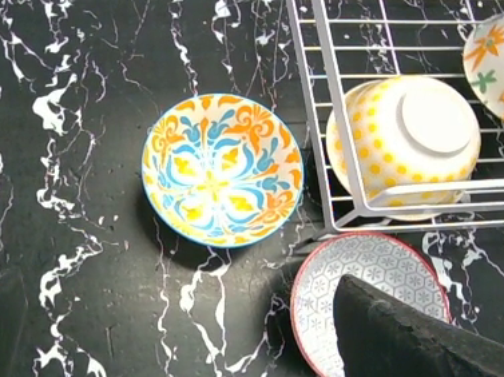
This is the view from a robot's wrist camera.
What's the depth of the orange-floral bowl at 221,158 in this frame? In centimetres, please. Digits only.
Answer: 43.6
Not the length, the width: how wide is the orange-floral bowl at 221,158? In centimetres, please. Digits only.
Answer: 12.1
